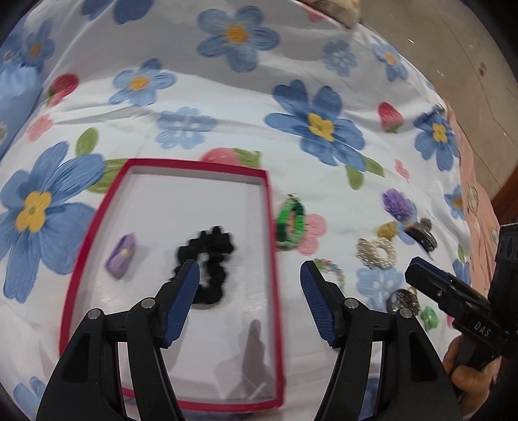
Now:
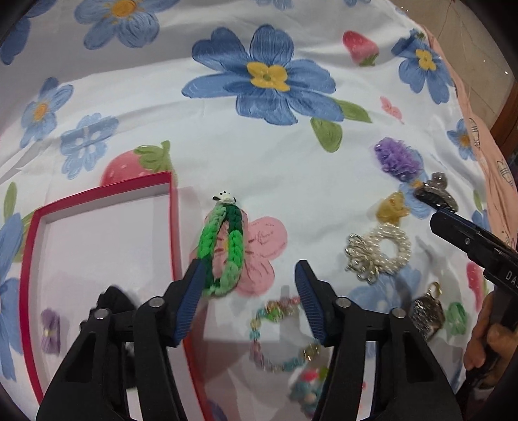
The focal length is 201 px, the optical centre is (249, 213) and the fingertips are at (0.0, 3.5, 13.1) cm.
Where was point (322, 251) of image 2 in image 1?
[344, 241]
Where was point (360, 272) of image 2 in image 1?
[364, 260]
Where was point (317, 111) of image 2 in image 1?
[349, 161]
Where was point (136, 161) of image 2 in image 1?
[234, 156]
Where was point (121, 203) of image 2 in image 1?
[220, 180]
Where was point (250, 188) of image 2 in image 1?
[307, 196]
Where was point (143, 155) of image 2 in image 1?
[240, 154]
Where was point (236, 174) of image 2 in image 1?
[300, 186]
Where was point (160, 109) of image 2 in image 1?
[249, 127]
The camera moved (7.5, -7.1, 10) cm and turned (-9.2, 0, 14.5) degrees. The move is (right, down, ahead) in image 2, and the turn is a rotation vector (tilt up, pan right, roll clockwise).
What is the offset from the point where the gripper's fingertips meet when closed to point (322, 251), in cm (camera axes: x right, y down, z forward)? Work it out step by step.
In image 1: (344, 241)
Lens distortion: small
Without the rotation = (344, 241) rotated by (9.2, 0, -14.5) degrees = (344, 184)
Parallax in y = 184 - 251 = -67 px
Pixels from centre = 184 - 213 = -29 px
Depth = (focal length * move down - pixels from centre * move ahead) / parallax = (201 * (-7.1) - (-29) * 10) / (-67) = (-1427.1 - (-290)) / (-67) = -1137.1 / (-67) = 17.0 cm
Right of the camera ≈ 6.6 cm
Down from the camera ≈ 3.4 cm
From the fingertips = (right, down, depth) - fingertips = (6.6, 3.4, 17.0) - (0.0, 3.5, 13.1) = (6.6, -0.1, 3.9) cm
Between the fingers? no
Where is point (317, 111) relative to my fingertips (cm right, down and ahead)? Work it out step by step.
In image 1: (349, 161)
Lens distortion: too large to triangulate
Depth by eye ≈ 27.3 cm
Right of the camera ≈ 10.6 cm
Down from the camera ≈ -16.0 cm
From the fingertips = (right, down, depth) - fingertips = (10.6, -16.0, 27.3) - (0.0, 3.5, 13.1) = (10.6, -19.5, 14.2) cm
Between the fingers? no
